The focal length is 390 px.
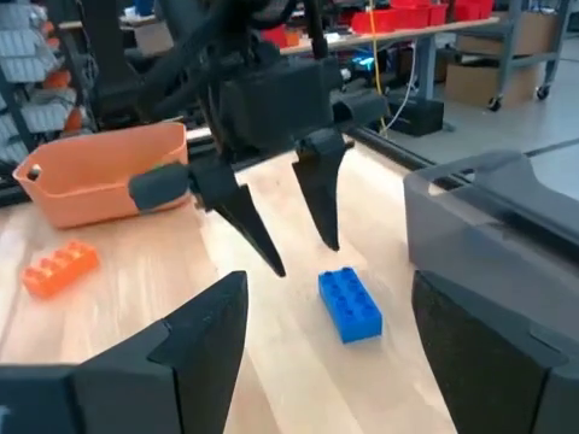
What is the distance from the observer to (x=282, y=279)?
0.369 m

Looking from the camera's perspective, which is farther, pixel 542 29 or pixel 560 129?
pixel 542 29

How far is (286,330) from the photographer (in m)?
0.314

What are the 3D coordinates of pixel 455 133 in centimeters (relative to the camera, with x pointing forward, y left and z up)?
(289.5, -122.8, 62.0)

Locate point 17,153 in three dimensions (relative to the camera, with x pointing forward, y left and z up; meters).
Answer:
(2.159, 1.502, 0.349)

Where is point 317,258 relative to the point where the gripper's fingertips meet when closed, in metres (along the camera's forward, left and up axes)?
(0.284, -0.017, -0.022)

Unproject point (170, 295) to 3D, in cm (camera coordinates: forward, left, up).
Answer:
(36.4, 11.0, -7.4)

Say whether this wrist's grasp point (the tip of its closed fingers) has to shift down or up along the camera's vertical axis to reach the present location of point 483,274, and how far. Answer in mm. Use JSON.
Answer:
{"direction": "down", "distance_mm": 22}

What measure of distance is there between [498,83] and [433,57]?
2.002 ft

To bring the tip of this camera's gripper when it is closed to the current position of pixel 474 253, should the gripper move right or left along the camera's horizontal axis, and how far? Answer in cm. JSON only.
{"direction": "right", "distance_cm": 12.2}

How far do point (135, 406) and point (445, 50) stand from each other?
3.995 m

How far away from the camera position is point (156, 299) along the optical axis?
1.184ft

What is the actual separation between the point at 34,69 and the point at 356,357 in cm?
230.0

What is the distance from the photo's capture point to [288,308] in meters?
0.335

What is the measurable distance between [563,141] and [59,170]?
300.8cm

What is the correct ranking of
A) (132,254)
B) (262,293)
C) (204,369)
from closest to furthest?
(204,369) → (262,293) → (132,254)

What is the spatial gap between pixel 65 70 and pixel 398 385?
2583 mm

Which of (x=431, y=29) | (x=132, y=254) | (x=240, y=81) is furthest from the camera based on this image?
(x=431, y=29)

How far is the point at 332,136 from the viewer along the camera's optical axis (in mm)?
268

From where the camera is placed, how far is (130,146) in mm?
548

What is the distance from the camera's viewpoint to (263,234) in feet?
0.858

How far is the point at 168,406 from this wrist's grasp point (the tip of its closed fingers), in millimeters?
61

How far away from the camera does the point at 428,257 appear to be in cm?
33.8

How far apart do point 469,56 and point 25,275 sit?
3712 millimetres

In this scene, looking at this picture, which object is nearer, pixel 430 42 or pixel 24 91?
pixel 24 91

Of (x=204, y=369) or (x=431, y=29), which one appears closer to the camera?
(x=204, y=369)

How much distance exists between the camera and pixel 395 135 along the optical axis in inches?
115.54
